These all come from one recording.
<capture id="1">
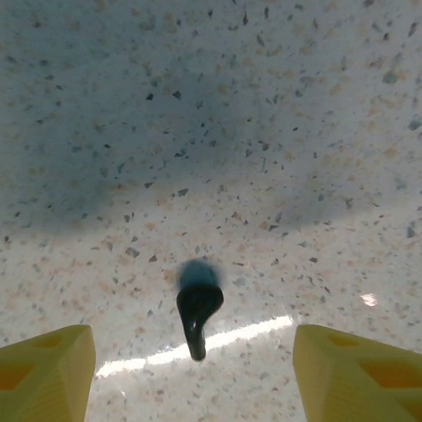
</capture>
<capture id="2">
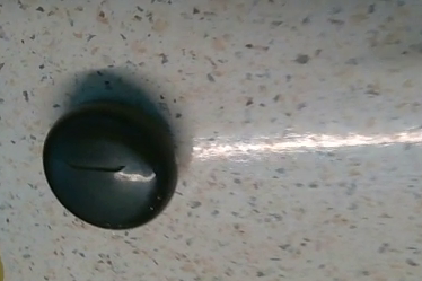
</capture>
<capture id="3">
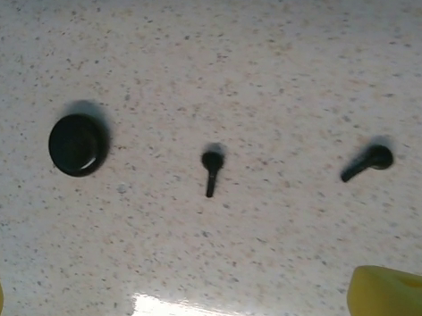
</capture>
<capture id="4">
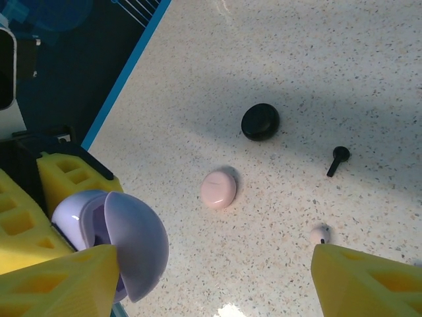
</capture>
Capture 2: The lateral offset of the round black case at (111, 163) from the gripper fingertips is 3.4 cm to the left.
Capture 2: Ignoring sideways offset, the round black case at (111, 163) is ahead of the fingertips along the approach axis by 5.3 cm.
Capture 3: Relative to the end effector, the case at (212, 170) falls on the right.
